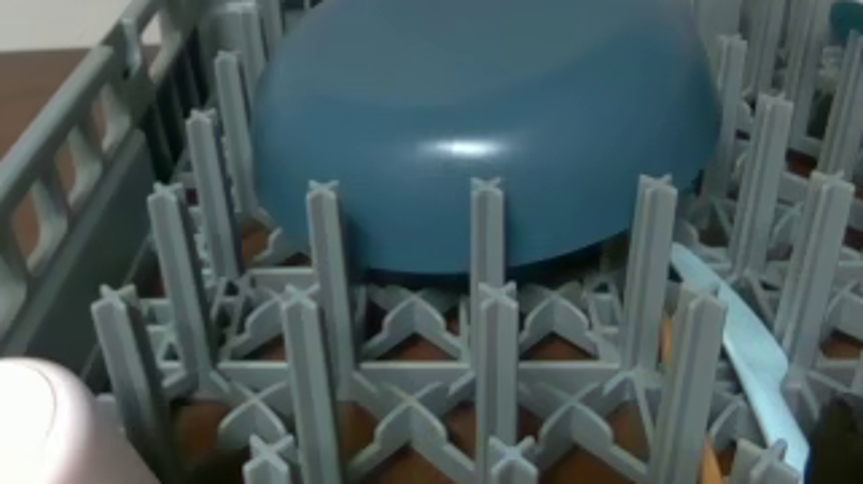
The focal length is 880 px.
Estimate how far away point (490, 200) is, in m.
0.275
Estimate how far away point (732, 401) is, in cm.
28.0
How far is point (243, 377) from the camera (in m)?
0.322
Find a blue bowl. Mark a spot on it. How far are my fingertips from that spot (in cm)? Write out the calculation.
Where the fingertips would meet: at (361, 475), depth ~ 9.5 cm
Blue bowl: at (506, 65), depth ~ 31.6 cm
Forward = object depth - fingertip depth = 31.6 - 9.5 = 22.1 cm
Right of the fingertips ~ 5.2 cm
Down from the fingertips ~ -6.7 cm
Total distance = sqrt(forward**2 + right**2 + down**2) = sqrt(22.1**2 + 5.2**2 + (-6.7)**2) = 23.7 cm
